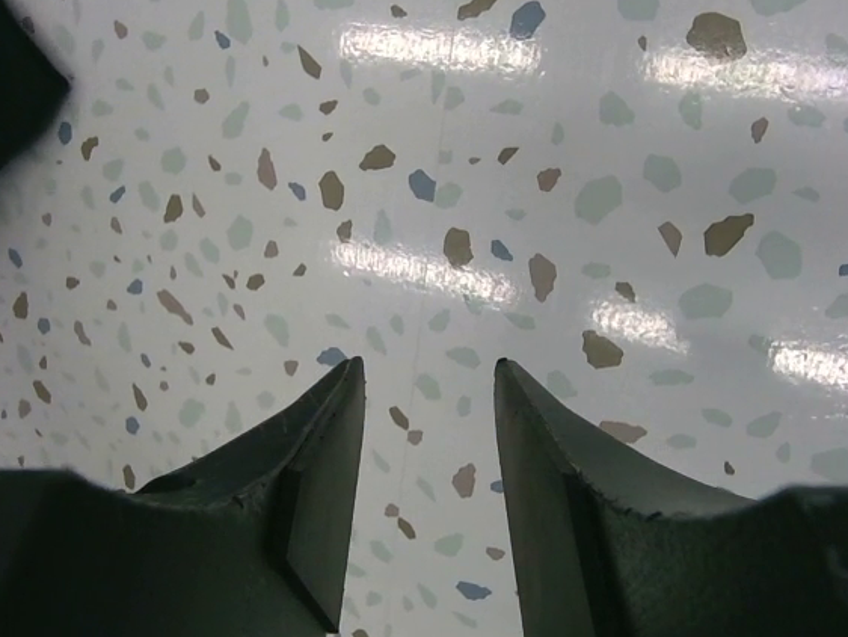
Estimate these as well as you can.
Operator: Report fingertip-to-black cloth at (0, 88) range. Roughly is fine.
Robot: 0.36m
